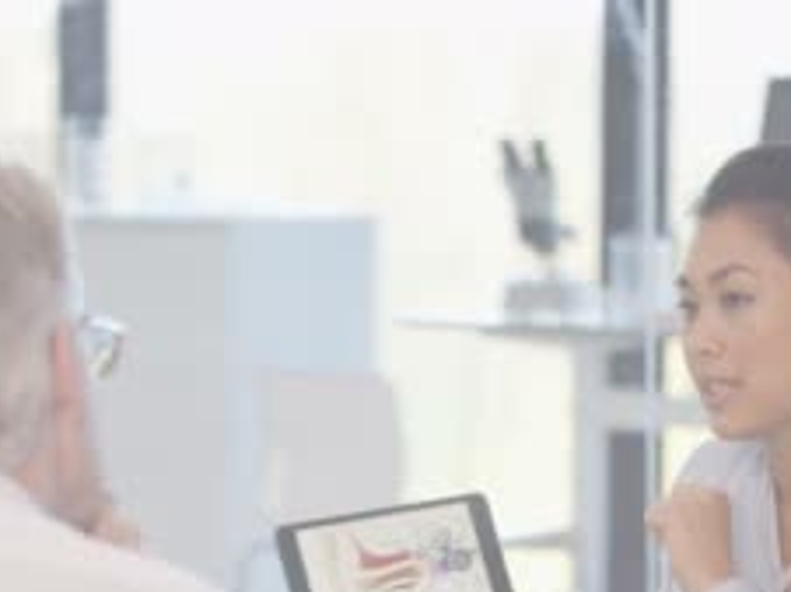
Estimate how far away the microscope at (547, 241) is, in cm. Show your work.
Opposite edges: (540, 138), (547, 318)
Actual span ≈ 28.7 cm
Span in the image = sqrt((547 - 540)^2 + (318 - 138)^2) = 180 px
Focal length ≈ 3500 px
Depth = focal length * actual span / span in the image = 3500 * 28.7 / 180 = 558.1 cm
